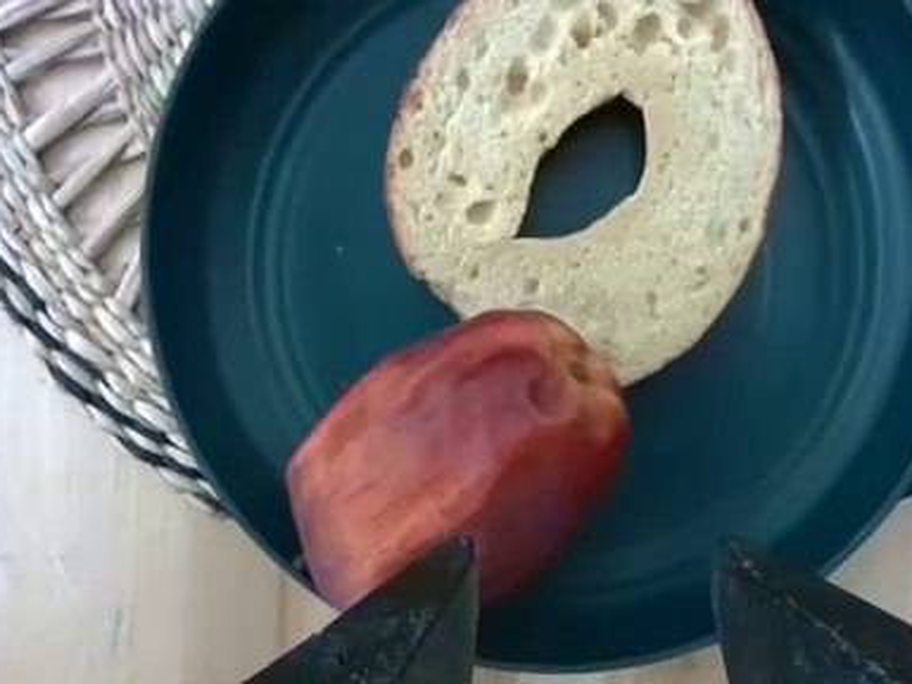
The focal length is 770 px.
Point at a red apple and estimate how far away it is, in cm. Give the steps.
Pixel: (469, 440)
Opposite edges: (303, 538), (620, 398)
Span in the image = √((620 − 303)² + (538 − 398)²) = 347 px
Actual span ≈ 7.5 cm
Depth = focal length × actual span ÷ span in the image = 770 × 7.5 ÷ 347 = 16.6 cm
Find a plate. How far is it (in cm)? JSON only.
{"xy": [787, 423], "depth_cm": 18.9}
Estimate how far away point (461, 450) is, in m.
0.152
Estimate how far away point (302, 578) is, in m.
0.193
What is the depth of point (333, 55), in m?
0.194
